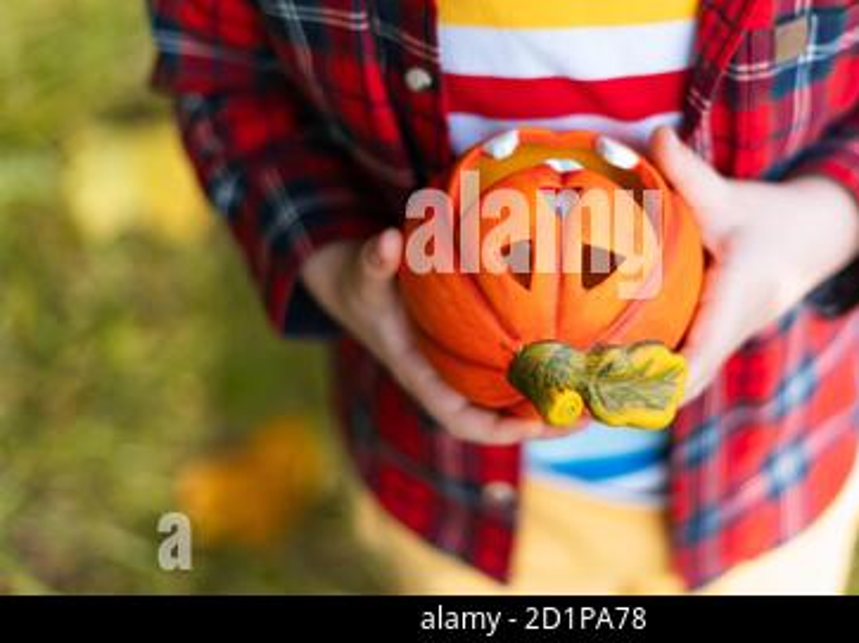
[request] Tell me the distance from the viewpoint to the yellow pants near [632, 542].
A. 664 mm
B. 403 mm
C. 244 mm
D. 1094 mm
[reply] D
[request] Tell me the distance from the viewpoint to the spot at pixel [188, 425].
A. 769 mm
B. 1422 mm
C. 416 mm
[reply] B
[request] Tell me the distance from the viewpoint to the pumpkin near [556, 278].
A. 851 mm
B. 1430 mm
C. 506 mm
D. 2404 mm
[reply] A
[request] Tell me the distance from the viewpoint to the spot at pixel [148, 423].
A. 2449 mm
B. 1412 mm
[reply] B
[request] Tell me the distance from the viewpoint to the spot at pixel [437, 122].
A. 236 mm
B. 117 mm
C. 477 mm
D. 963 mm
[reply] D
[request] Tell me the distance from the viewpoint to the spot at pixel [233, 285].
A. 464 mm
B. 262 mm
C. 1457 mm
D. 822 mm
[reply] C
